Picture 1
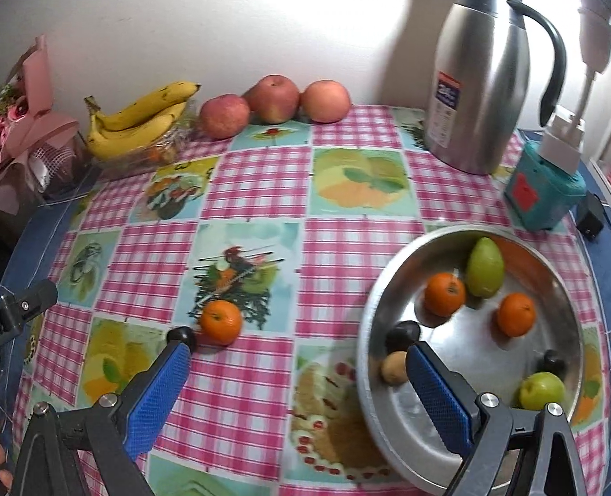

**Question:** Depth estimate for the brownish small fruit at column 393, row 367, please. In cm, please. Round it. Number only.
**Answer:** 17

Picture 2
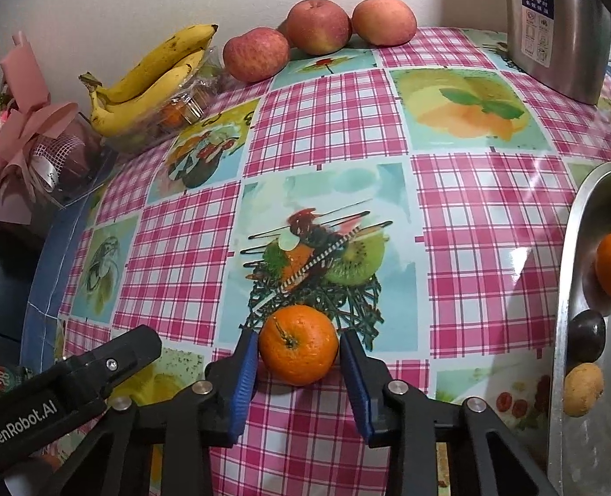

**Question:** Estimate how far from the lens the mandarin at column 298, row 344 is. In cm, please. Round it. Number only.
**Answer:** 11

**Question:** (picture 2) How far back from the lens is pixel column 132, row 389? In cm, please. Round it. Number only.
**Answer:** 16

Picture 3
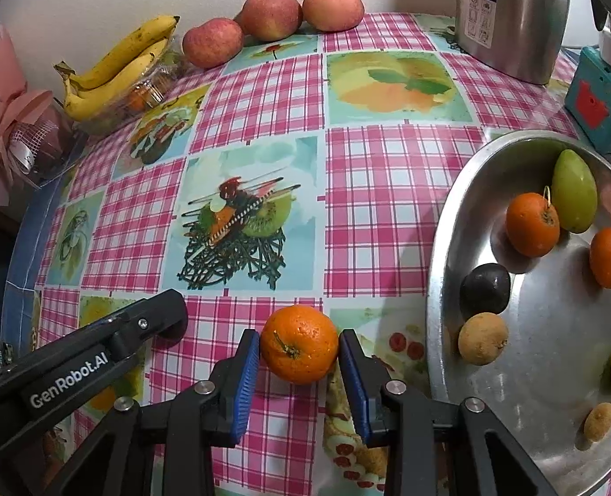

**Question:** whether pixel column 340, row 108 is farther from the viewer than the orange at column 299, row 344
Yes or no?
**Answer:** yes

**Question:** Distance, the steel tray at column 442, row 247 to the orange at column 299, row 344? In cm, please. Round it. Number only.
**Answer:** 8

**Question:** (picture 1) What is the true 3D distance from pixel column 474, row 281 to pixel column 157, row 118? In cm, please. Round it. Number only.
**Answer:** 46

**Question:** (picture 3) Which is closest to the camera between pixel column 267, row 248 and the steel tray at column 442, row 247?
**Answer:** steel tray at column 442, row 247

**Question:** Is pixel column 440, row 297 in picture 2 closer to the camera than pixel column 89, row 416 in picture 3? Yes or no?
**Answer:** yes

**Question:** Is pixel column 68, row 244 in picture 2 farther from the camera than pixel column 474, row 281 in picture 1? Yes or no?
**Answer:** yes

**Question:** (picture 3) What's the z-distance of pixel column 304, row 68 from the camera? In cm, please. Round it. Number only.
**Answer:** 23

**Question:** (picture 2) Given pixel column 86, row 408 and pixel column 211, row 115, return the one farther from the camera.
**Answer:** pixel column 211, row 115

